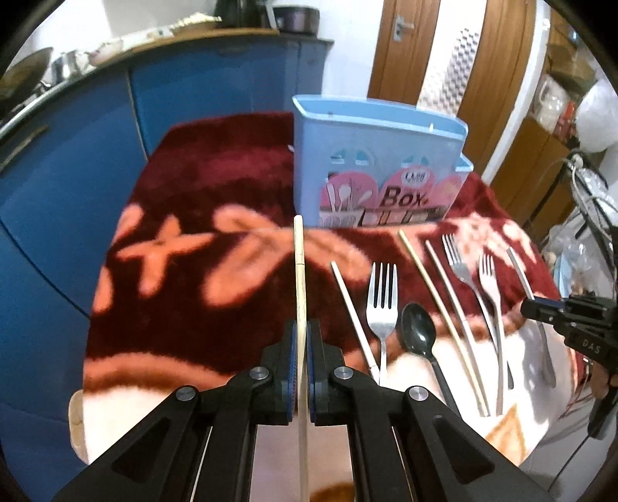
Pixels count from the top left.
Measured point to point, the point at (x=455, y=368) and the red patterned blanket located at (x=201, y=185) are 31.4 cm apart.
Measured point to point, the light blue utensil box located at (x=371, y=162) and the point at (x=270, y=146) are 19.3 cm apart.
Measured point to point, the point at (x=220, y=117) and the point at (x=428, y=315) are 47.7 cm apart.
Measured point to point, the point at (x=159, y=122) and the point at (x=236, y=197) are 43.6 cm apart.
Relative to the camera, the red patterned blanket located at (x=201, y=185) sits at a depth of 25.1 cm.
The distance from the camera to the point at (x=428, y=315) is 16.2 cm.
